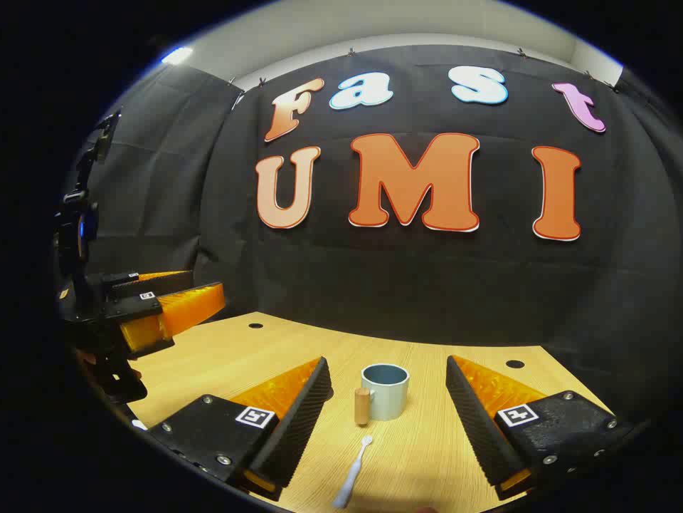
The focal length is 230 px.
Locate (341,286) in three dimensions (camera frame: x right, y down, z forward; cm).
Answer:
(-0.2, 11.6, 80.2)

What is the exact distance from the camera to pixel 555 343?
0.466 metres

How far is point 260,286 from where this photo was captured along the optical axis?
96.1 cm

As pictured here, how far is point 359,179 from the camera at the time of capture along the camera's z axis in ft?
2.364

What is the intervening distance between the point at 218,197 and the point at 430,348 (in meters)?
1.032

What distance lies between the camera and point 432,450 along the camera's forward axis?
19.7cm

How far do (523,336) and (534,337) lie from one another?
44mm

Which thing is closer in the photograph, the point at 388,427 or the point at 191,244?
the point at 388,427

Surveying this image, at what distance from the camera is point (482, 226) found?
568 millimetres

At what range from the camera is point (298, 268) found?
880 mm

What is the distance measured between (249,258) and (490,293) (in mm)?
884

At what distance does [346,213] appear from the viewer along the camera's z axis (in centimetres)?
75.9

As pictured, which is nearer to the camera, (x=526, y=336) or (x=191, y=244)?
(x=526, y=336)

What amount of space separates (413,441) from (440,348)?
16.94 inches

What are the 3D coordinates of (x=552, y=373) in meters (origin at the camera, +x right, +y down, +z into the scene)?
(0.510, 0.319, 0.325)

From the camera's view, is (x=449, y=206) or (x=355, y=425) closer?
(x=355, y=425)

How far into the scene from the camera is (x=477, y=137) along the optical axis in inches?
20.69

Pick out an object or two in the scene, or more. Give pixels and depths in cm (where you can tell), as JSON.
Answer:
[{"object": "wooden handle", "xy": [361, 405], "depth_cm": 28.4}, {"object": "pale blue cup", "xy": [385, 391], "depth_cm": 29.7}, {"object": "white toothbrush", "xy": [353, 474]}]
